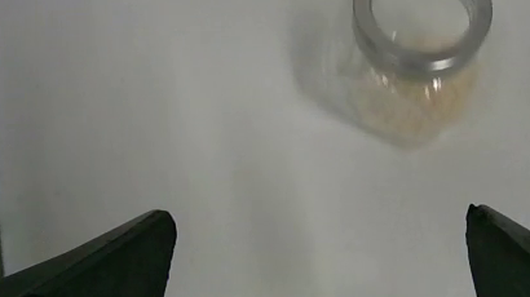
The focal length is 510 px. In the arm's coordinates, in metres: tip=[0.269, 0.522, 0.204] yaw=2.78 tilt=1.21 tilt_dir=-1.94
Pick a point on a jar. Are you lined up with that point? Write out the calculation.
Jar: at (402, 69)
Spot straight below the gripper: (325, 279)
Offset right in the picture ~ 0.037 m
Offset up in the picture ~ 0.086 m
Picture right, in the arm's axes = (cos(yaw), sin(yaw)) = (cos(2.78), sin(2.78)) = (-0.935, 0.354)
Picture up, in the arm's axes = (-sin(yaw), cos(yaw)) = (-0.354, -0.935)
Move = offset right * picture right + offset up * picture up = 0.037 * (-0.935, 0.354) + 0.086 * (-0.354, -0.935) = (-0.065, -0.067) m
Target = tip + move = (0.269, 0.522) + (-0.065, -0.067) = (0.204, 0.455) m
Length of the move = sqrt((-0.065)**2 + (-0.067)**2) = 0.093 m
Lined up (within 0.02 m)? 0.093 >= 0.02, so no
